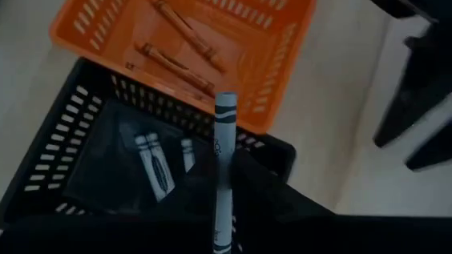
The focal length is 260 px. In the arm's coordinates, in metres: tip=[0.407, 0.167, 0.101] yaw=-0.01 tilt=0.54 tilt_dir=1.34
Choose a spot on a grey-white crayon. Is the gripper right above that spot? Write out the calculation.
Grey-white crayon: pixel (221, 157)
Spot straight below the gripper: (193, 160)
Offset right in the picture ≈ -0.003 m
Offset up in the picture ≈ 0.001 m
Picture right, in the arm's axes = (cos(yaw), sin(yaw)) = (cos(-0.01), sin(-0.01)) = (1.000, -0.010)
Picture up, in the arm's axes = (-sin(yaw), cos(yaw)) = (0.010, 1.000)
Move = offset right × picture right + offset up × picture up = -0.003 × (1.000, -0.010) + 0.001 × (0.010, 1.000) = (-0.003, 0.001) m
Goal = tip + move = (0.407, 0.167) + (-0.003, 0.001) = (0.404, 0.168) m
Distance to move = √((-0.003)² + 0.001²) = 0.003 m
Lined up (within 0.02 m)? 0.003 < 0.02, so yes
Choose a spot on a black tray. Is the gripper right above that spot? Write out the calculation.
Black tray: pixel (43, 172)
Spot straight below the gripper: (193, 160)
Offset right in the picture ≈ -0.100 m
Offset up in the picture ≈ -0.008 m
Picture right, in the arm's axes = (cos(yaw), sin(yaw)) = (cos(-0.01), sin(-0.01)) = (1.000, -0.010)
Picture up, in the arm's axes = (-sin(yaw), cos(yaw)) = (0.010, 1.000)
Move = offset right × picture right + offset up × picture up = -0.100 × (1.000, -0.010) + (-0.008) × (0.010, 1.000) = (-0.100, -0.007) m
Goal = tip + move = (0.407, 0.167) + (-0.100, -0.007) = (0.307, 0.160) m
Distance to move = √((-0.100)² + (-0.007)²) = 0.100 m
Lined up (within 0.02 m)? 0.100 ≥ 0.02, so no
